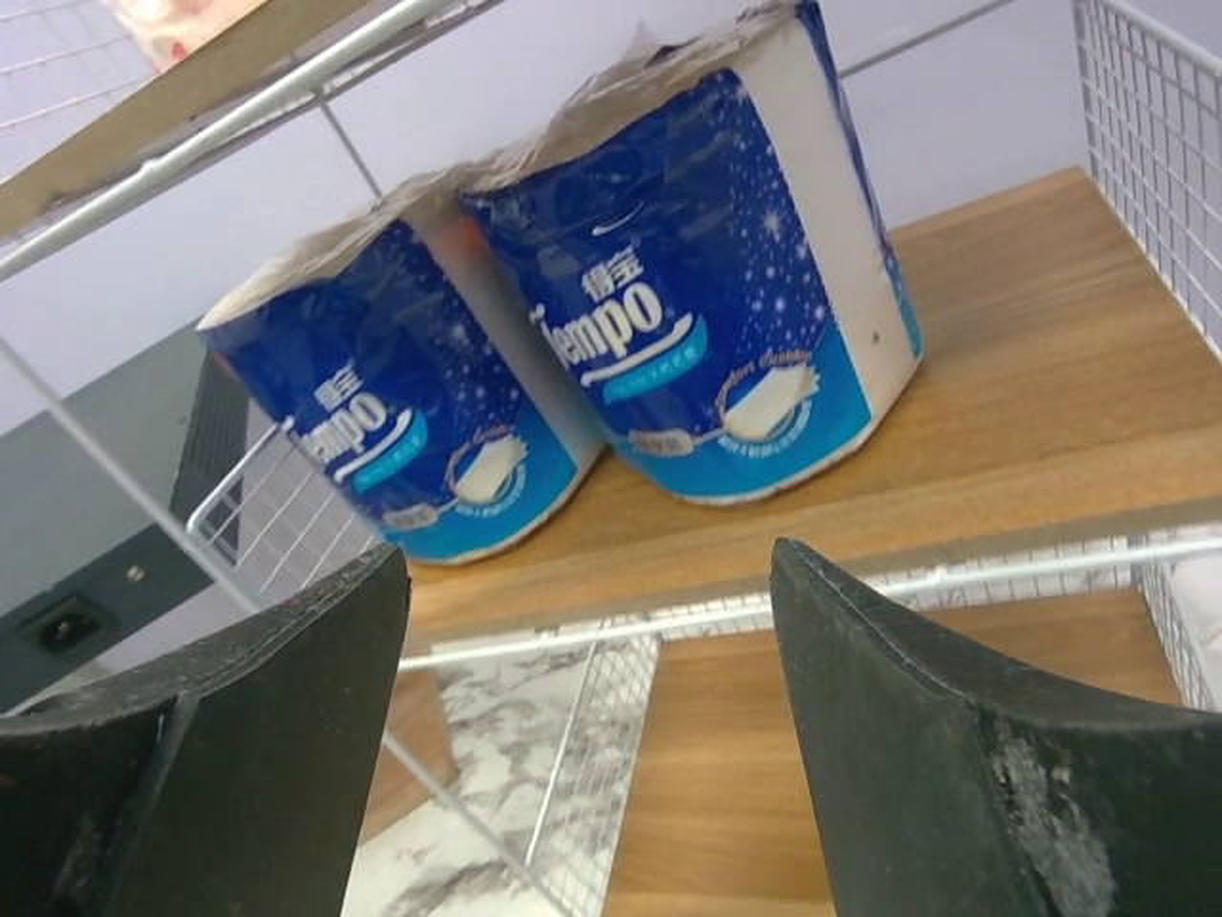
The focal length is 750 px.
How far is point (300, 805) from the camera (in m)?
0.099
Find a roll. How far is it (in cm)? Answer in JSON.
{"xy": [690, 234], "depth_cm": 18.2}
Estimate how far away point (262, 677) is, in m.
0.089
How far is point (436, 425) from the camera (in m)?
0.240
